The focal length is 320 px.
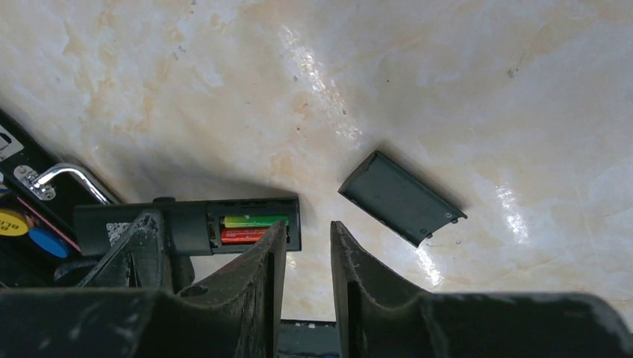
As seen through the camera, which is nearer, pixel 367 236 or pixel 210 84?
pixel 210 84

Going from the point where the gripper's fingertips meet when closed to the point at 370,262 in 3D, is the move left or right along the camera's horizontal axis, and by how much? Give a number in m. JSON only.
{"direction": "right", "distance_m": 0.020}

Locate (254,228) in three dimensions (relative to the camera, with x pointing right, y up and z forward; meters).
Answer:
(-0.041, -0.032, 0.216)

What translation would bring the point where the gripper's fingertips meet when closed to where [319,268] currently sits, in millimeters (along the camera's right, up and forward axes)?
(6, -52, 117)

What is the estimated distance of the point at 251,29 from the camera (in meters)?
0.155

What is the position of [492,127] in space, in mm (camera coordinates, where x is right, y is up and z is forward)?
(79, 24, 144)

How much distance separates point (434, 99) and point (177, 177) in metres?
0.199

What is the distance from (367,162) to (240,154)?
86 millimetres

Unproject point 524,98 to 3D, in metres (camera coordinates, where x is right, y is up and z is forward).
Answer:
(0.086, 0.034, 0.132)

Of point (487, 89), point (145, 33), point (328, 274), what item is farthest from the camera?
point (328, 274)

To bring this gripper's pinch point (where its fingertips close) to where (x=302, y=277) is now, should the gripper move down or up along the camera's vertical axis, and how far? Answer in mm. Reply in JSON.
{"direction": "down", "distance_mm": 65}

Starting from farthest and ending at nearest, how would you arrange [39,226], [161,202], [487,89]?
1. [39,226]
2. [161,202]
3. [487,89]

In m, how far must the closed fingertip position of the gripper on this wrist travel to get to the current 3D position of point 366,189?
0.052

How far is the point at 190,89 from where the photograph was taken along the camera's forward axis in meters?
0.192

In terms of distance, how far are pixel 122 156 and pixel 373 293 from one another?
262mm

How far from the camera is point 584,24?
11.1 cm

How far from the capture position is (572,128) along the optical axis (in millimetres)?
133

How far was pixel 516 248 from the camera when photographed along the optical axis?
0.183 meters

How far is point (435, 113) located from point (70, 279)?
452 millimetres

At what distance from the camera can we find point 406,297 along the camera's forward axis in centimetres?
6.7

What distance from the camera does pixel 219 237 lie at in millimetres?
216

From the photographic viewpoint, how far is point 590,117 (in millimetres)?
128

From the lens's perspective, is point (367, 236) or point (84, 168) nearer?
point (367, 236)

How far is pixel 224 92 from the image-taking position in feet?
0.604

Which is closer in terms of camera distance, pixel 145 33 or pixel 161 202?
pixel 145 33

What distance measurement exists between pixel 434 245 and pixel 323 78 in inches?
4.89

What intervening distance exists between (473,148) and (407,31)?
64 mm
